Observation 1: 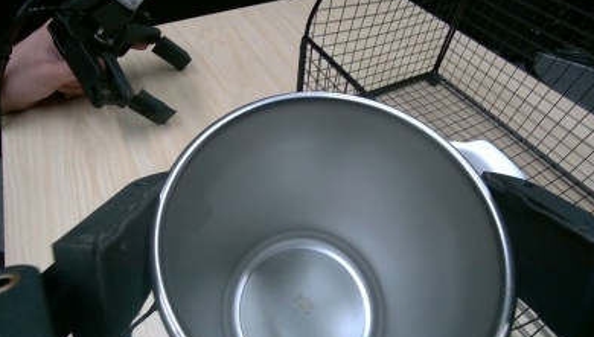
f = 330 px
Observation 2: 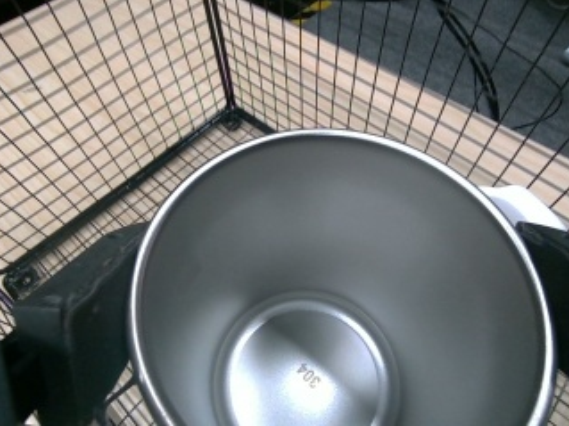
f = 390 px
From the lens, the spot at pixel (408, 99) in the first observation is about 39.3 centimeters away.
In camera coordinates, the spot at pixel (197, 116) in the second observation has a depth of 30.5 centimeters.
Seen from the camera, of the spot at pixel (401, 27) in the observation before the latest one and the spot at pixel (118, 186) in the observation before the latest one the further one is the spot at pixel (401, 27) in the observation before the latest one.
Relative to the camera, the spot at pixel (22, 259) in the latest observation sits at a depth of 24.7 centimeters.
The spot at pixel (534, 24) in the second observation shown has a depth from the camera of 134.7 centimeters.
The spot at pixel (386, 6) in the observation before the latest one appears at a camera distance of 55.1 centimeters.
